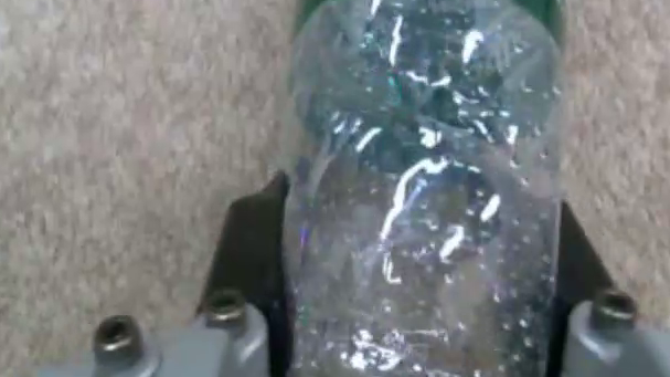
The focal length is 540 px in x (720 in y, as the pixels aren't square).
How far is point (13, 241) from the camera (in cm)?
12.4
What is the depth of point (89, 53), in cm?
14.3
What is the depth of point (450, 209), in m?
0.09
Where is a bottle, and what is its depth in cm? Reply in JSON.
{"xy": [421, 229], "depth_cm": 9.0}
